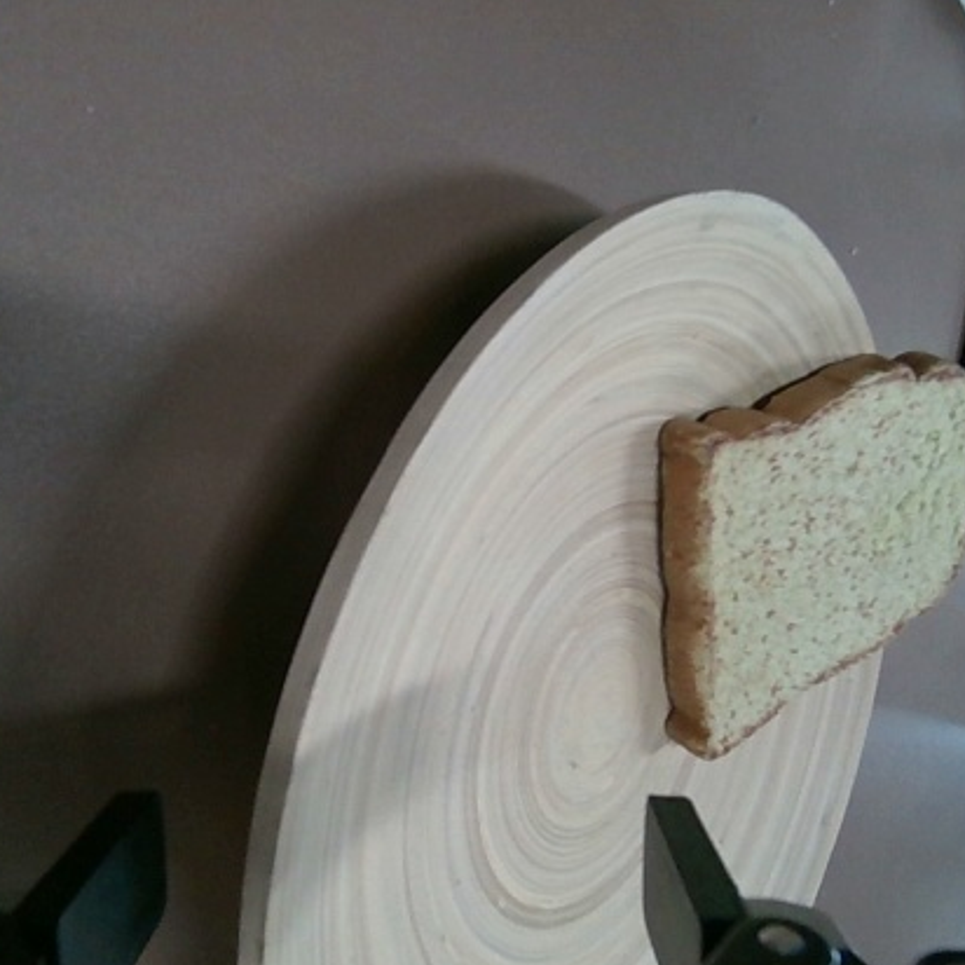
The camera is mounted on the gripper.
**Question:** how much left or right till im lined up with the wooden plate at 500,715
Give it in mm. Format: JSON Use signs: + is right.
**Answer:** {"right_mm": 21}

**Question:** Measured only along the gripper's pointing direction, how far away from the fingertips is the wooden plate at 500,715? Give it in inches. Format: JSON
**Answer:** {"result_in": 3.1}

